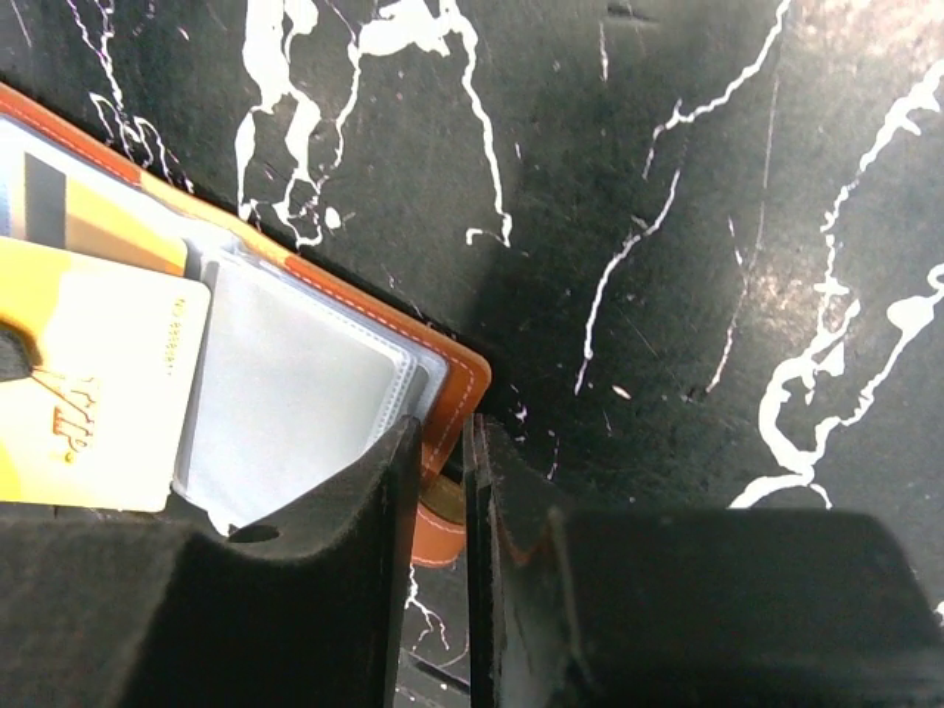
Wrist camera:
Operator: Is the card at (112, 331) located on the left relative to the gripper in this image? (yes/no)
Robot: yes
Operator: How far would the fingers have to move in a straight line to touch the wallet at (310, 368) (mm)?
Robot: about 36 mm
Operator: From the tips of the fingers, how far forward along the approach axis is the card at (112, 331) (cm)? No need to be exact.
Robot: about 2 cm
